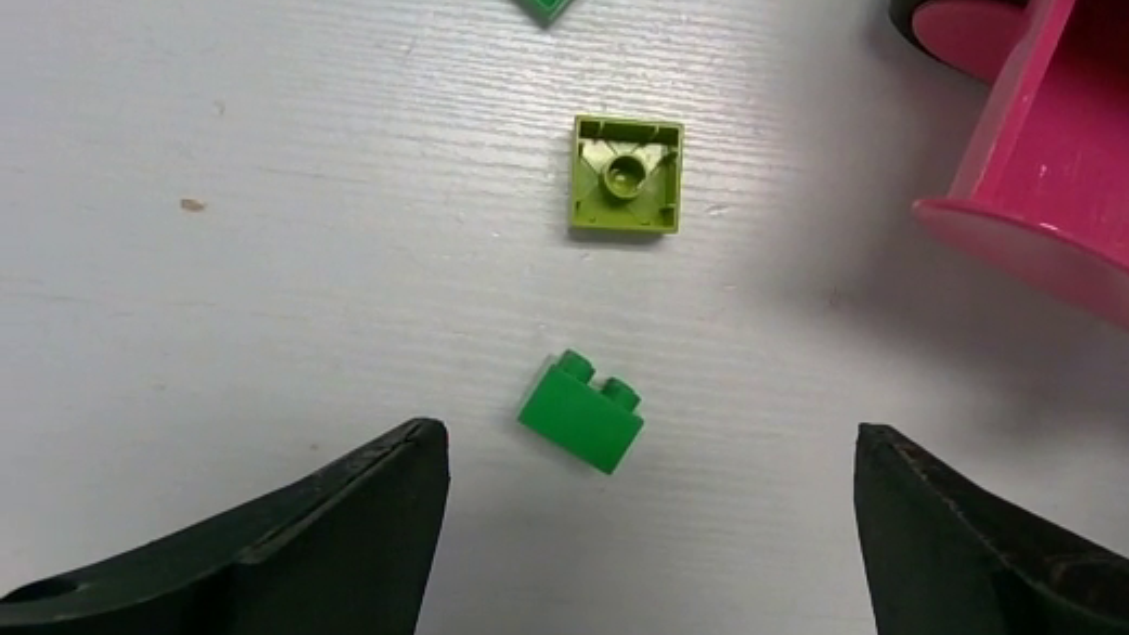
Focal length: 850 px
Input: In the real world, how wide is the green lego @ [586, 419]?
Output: Around 2.1 cm
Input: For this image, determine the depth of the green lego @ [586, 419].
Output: Around 24.3 cm
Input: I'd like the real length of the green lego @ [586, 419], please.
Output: Around 3.2 cm
